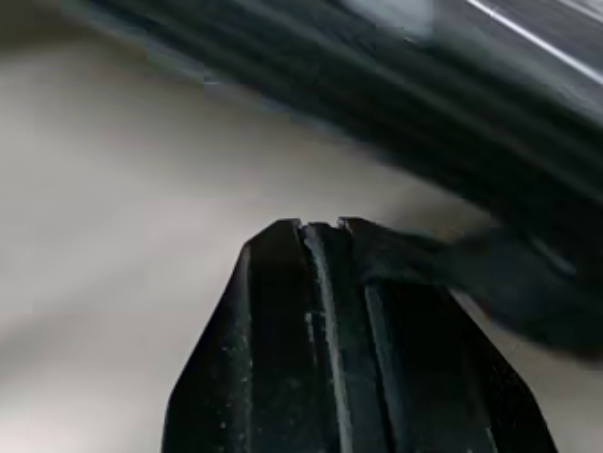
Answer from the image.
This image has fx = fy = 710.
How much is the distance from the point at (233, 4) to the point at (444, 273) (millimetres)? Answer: 35 mm
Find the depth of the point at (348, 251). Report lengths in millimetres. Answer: 74 mm
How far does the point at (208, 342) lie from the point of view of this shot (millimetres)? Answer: 66 mm
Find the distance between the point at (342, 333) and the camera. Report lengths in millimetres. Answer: 67 mm
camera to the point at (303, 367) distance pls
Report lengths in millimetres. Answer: 64 mm
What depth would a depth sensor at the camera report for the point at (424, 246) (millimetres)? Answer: 76 mm
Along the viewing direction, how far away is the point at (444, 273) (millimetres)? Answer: 74 mm
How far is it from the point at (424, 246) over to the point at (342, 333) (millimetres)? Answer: 15 mm
